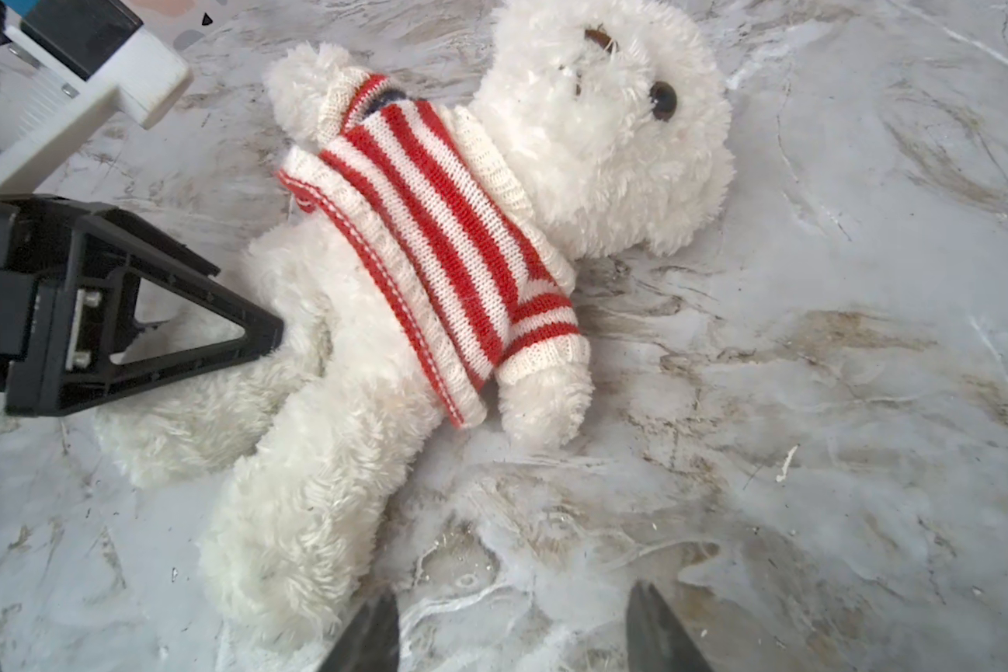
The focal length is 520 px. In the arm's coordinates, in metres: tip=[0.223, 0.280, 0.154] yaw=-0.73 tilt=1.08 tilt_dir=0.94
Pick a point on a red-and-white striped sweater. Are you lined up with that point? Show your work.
Red-and-white striped sweater: pixel (449, 239)
Where the gripper would land if lowered vertically: (571, 660)
Gap right in the picture ≈ -0.034 m
Gap up in the picture ≈ 0.139 m
Picture right, in the arm's axes = (cos(yaw), sin(yaw)) = (cos(-0.73), sin(-0.73)) = (0.745, -0.667)
Picture up, in the arm's axes = (-sin(yaw), cos(yaw)) = (0.667, 0.745)
Move = gap right × picture right + gap up × picture up = -0.034 × (0.745, -0.667) + 0.139 × (0.667, 0.745) = (0.067, 0.126) m
New position = tip + move = (0.223, 0.280) + (0.067, 0.126) = (0.290, 0.406) m
Distance to move = √(0.067² + 0.126²) = 0.143 m
Lined up (within 0.02 m)? 0.143 ≥ 0.02, so no
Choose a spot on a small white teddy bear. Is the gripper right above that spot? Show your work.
Small white teddy bear: pixel (603, 111)
Where the gripper would land if lowered vertically: (571, 660)
Gap right in the picture ≈ 0.036 m
Gap up in the picture ≈ 0.182 m
Picture right, in the arm's axes = (cos(yaw), sin(yaw)) = (cos(-0.73), sin(-0.73)) = (0.745, -0.667)
Picture up, in the arm's axes = (-sin(yaw), cos(yaw)) = (0.667, 0.745)
Move = gap right × picture right + gap up × picture up = 0.036 × (0.745, -0.667) + 0.182 × (0.667, 0.745) = (0.148, 0.112) m
New position = tip + move = (0.223, 0.280) + (0.148, 0.112) = (0.371, 0.392) m
Distance to move = √(0.148² + 0.112²) = 0.186 m
Lined up (within 0.02 m)? 0.186 ≥ 0.02, so no
